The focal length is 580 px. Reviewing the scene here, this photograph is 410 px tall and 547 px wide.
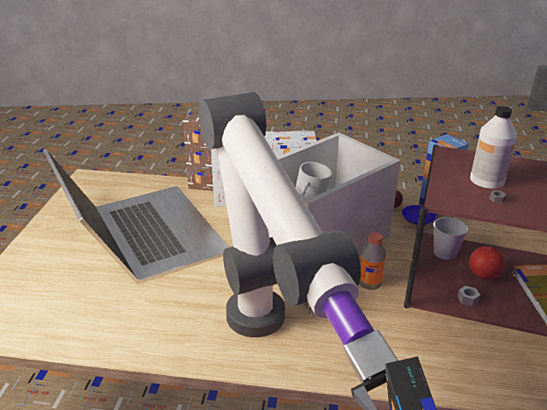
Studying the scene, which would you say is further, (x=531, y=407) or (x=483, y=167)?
(x=483, y=167)

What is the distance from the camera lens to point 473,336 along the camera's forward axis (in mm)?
1177

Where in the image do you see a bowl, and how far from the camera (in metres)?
[413, 214], 1.556 metres

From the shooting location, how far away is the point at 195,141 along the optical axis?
1582 millimetres

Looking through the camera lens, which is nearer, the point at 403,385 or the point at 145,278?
the point at 403,385

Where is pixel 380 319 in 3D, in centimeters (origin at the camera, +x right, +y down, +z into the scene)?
(22.7, 24.1, 121.9)

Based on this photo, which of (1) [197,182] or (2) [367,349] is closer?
(2) [367,349]

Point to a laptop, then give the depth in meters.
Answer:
[146, 229], 1.470 meters

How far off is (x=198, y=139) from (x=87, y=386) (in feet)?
3.424

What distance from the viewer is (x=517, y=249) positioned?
1420mm

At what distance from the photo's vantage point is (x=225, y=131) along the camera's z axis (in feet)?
3.407

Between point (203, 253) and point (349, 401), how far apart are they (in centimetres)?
51.4

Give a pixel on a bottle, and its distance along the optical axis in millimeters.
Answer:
[373,262], 1258 millimeters

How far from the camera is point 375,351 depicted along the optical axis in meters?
0.748

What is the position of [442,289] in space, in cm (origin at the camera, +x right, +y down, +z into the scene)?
(37.8, 18.9, 129.1)

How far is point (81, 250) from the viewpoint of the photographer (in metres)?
1.413

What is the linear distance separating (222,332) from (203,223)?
0.390 m

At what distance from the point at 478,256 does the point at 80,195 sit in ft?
3.121

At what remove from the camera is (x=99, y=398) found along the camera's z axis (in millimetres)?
1993

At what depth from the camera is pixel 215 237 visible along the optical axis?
1.446 meters
